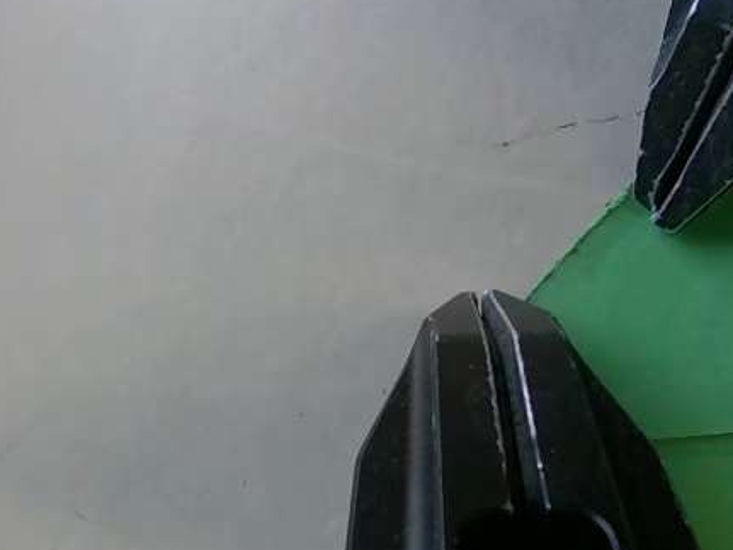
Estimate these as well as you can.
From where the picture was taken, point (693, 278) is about 0.088 m away.
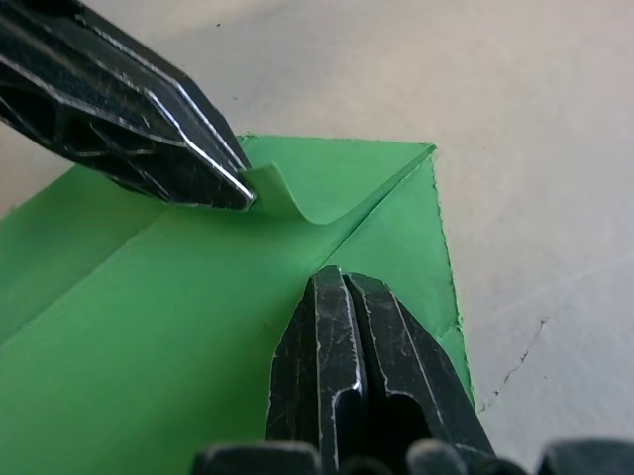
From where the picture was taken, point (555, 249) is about 0.104 m away.
